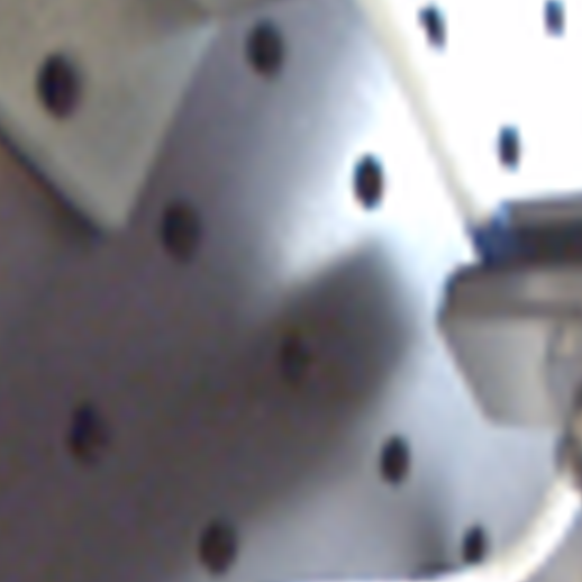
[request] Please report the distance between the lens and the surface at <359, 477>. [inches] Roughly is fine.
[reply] approximately 6 in
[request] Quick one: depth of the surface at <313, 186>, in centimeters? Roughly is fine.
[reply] approximately 15 cm
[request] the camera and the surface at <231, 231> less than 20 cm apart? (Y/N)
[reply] Y
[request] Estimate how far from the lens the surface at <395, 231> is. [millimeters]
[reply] approximately 155 mm
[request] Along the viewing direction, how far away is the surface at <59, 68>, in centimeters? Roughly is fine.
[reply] approximately 12 cm
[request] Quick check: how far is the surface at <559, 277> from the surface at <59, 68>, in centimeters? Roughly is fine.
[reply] approximately 7 cm
